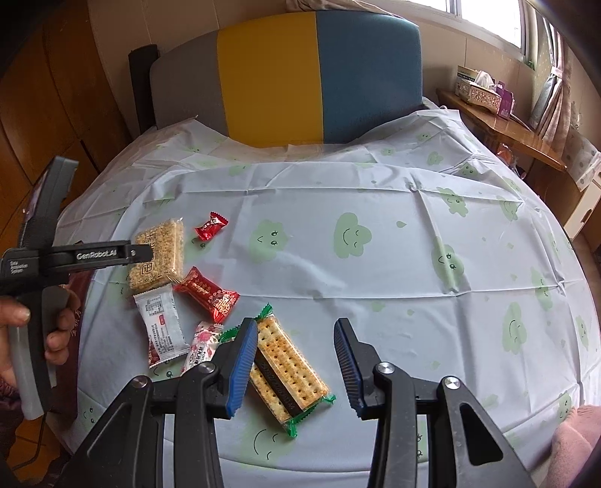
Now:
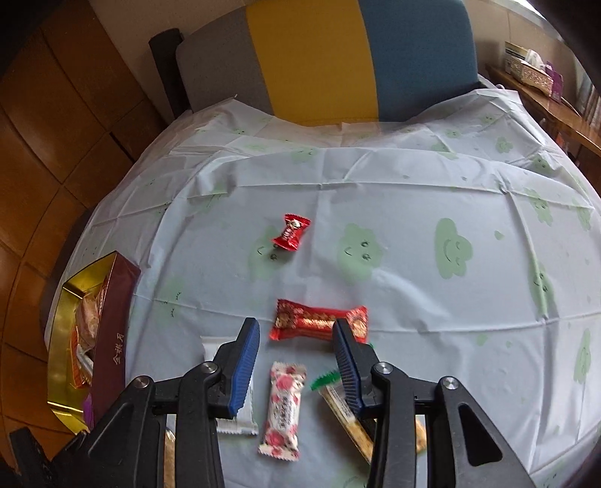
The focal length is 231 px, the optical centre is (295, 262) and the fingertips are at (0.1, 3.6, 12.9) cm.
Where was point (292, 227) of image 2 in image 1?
[211, 223]
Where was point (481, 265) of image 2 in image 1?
[379, 247]
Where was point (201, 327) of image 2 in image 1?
[142, 300]
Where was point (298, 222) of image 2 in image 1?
[217, 219]
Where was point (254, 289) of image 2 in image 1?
[184, 268]
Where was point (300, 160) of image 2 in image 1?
[235, 172]
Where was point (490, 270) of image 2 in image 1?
[388, 251]
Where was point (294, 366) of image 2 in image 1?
[215, 326]
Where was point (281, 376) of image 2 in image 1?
[203, 331]
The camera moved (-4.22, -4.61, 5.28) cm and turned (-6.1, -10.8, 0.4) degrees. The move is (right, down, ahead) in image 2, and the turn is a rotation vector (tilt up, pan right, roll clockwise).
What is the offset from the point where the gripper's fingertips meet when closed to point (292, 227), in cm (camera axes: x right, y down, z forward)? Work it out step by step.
In image 1: (211, 223)
Lens distortion: too large to triangulate
Estimated depth ≈ 23.7 cm
Right of the camera = (x - centre x) · depth / focal length = (292 - 295) · 23.7 / 231 = -0.3 cm
Down from the camera = (y - centre y) · depth / focal length = (227 - 262) · 23.7 / 231 = -3.6 cm
From the fingertips = (right, down, depth) - fingertips = (-0.3, -3.6, 23.7) - (0.1, 3.6, 12.9) = (-0.4, -7.2, 10.8) cm
Would the fingertips close on that exact spot? no
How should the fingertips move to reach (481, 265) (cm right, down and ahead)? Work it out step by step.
In image 1: (379, 247)
Lens distortion: too large to triangulate
Estimated depth ≈ 17.1 cm
Right of the camera ≈ 18.2 cm
Down from the camera ≈ 0.3 cm
From the fingertips = (right, down, depth) - fingertips = (18.2, 0.3, 17.1) - (0.1, 3.6, 12.9) = (18.1, -3.3, 4.2) cm
Would the fingertips close on that exact spot? no
